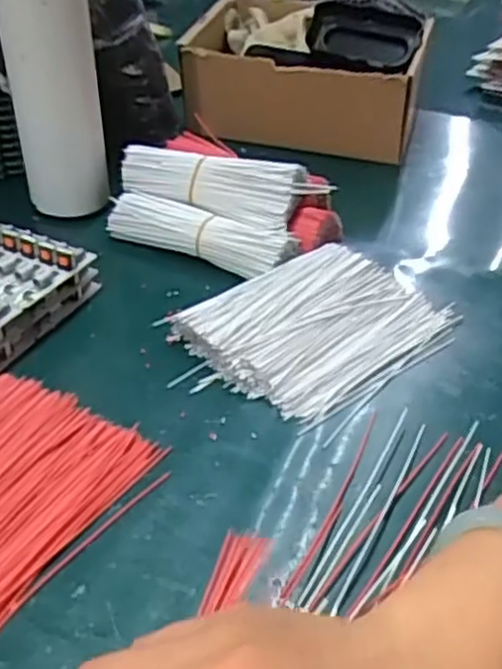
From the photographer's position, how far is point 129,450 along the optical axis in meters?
0.391

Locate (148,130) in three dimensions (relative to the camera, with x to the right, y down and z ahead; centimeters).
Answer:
(-9.3, -18.4, 68.1)

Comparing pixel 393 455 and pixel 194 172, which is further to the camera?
pixel 194 172

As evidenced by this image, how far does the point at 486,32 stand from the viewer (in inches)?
48.55

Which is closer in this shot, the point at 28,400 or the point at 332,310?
the point at 28,400

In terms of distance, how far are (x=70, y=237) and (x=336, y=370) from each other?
9.92 inches

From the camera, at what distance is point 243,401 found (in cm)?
43.4

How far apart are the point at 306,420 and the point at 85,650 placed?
178mm

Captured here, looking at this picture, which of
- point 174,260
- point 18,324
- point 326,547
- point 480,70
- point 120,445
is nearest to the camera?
point 326,547

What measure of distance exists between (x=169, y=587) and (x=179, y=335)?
0.190 m

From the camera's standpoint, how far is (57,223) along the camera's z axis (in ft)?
1.928

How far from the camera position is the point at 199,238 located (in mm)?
540

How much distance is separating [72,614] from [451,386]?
25.8 cm

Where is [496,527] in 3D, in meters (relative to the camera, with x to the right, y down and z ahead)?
(0.097, 0.077, 0.280)

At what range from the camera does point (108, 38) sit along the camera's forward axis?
0.592 meters

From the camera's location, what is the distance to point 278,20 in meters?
0.761

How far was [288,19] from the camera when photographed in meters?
0.757

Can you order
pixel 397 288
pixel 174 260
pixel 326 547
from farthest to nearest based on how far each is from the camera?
pixel 174 260 → pixel 397 288 → pixel 326 547

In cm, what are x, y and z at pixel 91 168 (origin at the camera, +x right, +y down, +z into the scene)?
(-12.6, -13.1, 59.7)

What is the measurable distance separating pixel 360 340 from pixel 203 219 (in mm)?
156

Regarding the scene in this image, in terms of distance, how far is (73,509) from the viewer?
358mm

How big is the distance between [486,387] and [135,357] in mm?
221
